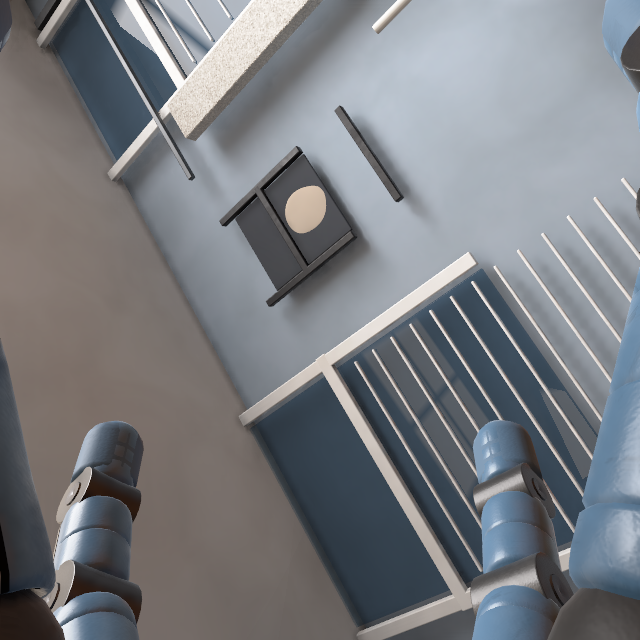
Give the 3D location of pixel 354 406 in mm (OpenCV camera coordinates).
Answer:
(127, 319, 2046)

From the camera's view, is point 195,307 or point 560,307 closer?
point 560,307

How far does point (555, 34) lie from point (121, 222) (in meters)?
1.827

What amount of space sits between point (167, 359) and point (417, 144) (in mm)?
1241

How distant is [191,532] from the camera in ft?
5.955

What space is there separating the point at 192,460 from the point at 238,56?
59.33 inches

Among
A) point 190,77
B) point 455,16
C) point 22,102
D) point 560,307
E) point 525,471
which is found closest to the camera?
point 525,471

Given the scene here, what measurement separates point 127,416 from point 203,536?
47.5 cm

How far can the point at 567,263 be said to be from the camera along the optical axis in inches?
68.36

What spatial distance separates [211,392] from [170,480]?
1.552 feet

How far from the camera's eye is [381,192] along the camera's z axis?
2020 millimetres

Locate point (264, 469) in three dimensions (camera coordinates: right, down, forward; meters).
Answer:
(-0.225, 0.605, 2.247)

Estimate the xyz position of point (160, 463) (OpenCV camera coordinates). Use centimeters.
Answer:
(-54.0, 48.6, 187.9)

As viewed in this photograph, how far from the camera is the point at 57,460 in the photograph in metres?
1.611

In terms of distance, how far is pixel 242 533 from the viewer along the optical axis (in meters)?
1.973

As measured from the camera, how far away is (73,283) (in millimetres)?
2045

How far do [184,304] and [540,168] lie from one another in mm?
1536

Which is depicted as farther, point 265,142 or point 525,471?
point 265,142

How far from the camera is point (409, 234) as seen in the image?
1.979m

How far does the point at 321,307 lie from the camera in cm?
217.1

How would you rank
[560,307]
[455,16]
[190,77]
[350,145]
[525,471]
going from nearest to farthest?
1. [525,471]
2. [560,307]
3. [455,16]
4. [350,145]
5. [190,77]

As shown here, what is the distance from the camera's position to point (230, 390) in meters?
2.367

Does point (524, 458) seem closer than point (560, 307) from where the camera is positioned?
Yes
